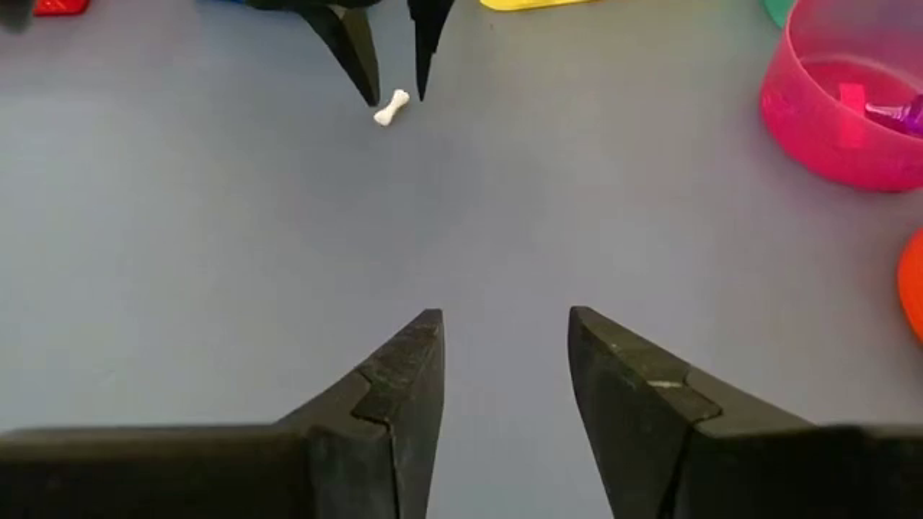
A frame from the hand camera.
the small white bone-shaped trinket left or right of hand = left
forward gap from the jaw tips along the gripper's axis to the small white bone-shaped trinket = 18.8 centimetres
